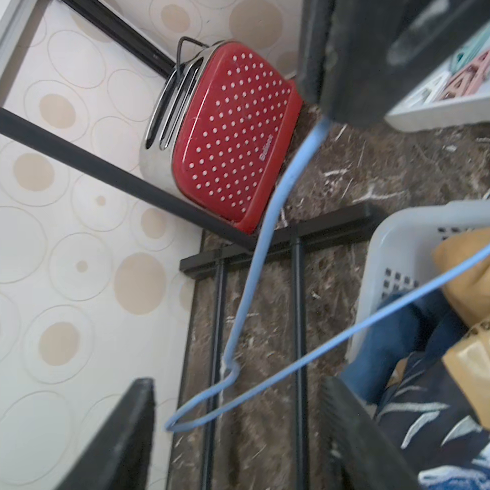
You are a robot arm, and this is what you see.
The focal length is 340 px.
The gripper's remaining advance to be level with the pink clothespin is 35.0 cm.
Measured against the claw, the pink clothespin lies right.
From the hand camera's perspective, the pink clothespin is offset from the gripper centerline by 2.9 cm up.
